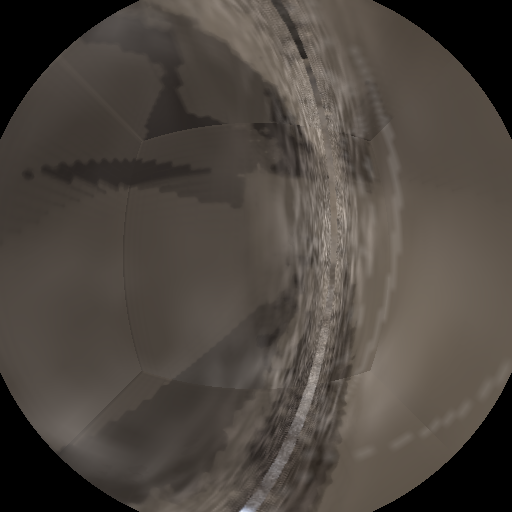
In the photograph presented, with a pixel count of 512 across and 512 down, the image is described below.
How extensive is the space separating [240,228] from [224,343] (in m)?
0.083

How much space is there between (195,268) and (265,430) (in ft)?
1.326

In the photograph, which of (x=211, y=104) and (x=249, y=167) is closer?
(x=211, y=104)

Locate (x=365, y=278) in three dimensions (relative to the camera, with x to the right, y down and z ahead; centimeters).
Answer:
(11.2, 2.3, 14.7)

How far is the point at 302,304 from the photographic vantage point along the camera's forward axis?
37.6 centimetres

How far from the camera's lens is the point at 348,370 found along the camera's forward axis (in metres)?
0.135

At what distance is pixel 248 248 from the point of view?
0.132 m

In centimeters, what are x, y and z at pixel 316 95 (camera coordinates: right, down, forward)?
(93.8, -248.8, 166.3)

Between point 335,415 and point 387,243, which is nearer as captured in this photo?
point 387,243

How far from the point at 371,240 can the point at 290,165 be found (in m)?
0.178

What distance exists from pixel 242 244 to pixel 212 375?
9.8 cm

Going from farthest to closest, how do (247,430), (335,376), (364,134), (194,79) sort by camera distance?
1. (335,376)
2. (247,430)
3. (364,134)
4. (194,79)

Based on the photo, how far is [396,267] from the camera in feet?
0.217

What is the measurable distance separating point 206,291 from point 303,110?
2.154 feet

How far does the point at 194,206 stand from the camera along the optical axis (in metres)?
0.080

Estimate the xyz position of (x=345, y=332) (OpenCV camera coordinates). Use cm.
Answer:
(15.2, 13.0, 24.1)

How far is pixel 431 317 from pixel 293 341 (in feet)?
1.123

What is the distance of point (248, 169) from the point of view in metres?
0.125

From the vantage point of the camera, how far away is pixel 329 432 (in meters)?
0.095

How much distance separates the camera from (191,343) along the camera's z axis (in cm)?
7.9

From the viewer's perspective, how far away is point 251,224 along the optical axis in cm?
13.5

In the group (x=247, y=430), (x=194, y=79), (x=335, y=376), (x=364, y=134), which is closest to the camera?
(x=194, y=79)
